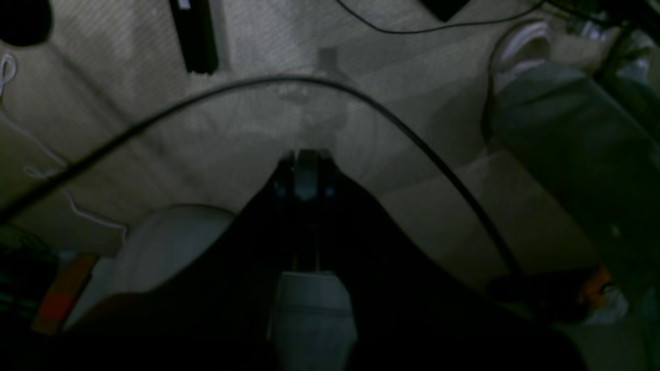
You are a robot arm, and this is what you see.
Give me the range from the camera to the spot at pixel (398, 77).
Somewhere near 22.2 centimetres.

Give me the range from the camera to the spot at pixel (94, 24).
Somewhere near 18.4 centimetres.

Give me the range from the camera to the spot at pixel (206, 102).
Somewhere near 22.9 centimetres.

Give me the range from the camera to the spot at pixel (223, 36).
Somewhere near 19.5 centimetres.

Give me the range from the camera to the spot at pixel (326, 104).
Somewhere near 23.6 centimetres.

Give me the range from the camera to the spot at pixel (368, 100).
Somewhere near 23.5 centimetres.

